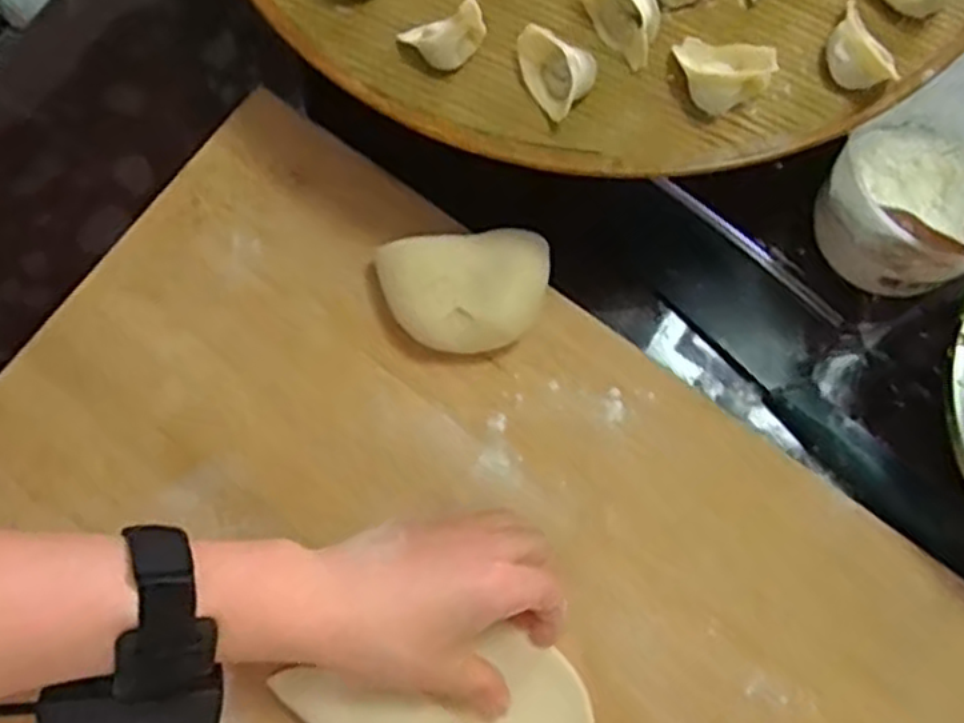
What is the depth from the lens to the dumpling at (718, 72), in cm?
42.0
